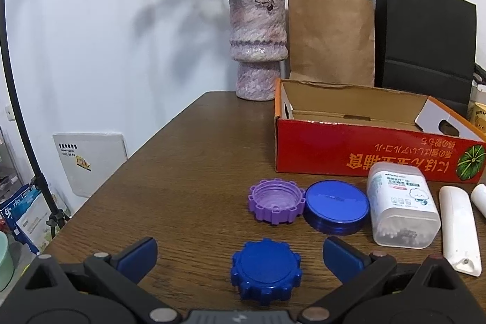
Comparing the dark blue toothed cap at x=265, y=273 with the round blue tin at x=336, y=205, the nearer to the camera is the dark blue toothed cap.
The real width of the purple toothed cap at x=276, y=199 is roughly 2 inches.
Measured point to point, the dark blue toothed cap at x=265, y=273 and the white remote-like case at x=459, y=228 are 8 inches apart.
